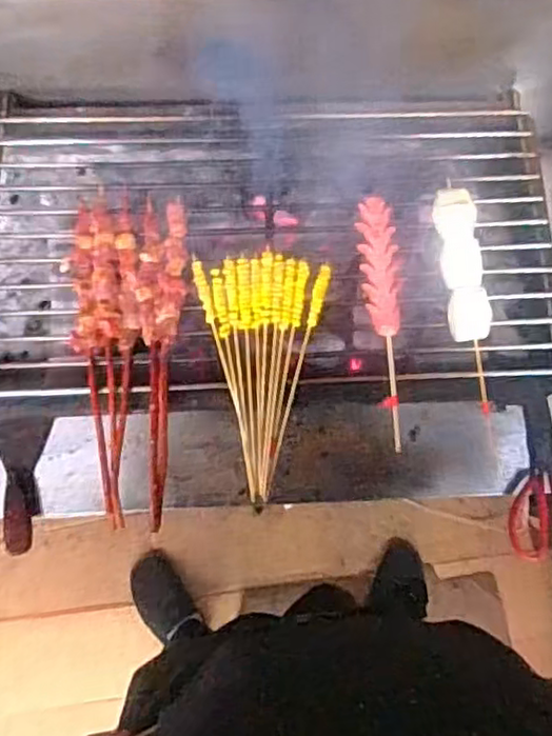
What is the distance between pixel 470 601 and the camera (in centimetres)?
138.5

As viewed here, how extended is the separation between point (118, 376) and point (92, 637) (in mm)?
934

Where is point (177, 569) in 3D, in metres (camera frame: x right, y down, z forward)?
(-0.190, 0.387, 1.398)

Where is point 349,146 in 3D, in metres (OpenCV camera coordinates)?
(0.082, -0.247, 0.749)

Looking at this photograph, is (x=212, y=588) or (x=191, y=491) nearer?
(x=191, y=491)

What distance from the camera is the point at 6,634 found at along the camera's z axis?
1410mm

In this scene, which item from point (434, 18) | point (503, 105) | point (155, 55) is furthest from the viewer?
point (503, 105)

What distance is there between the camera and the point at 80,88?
0.704 m

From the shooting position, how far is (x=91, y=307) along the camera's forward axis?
66.1 centimetres

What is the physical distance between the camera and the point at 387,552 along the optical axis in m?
1.414

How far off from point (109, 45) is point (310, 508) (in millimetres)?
979

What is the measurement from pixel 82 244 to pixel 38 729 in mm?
1083

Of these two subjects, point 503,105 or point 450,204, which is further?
point 503,105

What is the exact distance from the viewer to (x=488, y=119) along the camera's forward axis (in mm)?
723

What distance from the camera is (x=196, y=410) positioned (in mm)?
809

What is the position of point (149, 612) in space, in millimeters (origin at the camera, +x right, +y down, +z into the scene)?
(-246, 472, 1412)

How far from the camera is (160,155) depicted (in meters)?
0.796

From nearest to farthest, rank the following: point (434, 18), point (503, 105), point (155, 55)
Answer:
point (434, 18)
point (155, 55)
point (503, 105)

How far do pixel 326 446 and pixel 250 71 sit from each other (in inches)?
16.62

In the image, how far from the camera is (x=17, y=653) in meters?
1.406

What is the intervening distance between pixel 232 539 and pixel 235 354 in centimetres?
78.8

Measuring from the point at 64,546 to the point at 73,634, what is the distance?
16.4cm

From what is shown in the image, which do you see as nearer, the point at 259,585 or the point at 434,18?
the point at 434,18
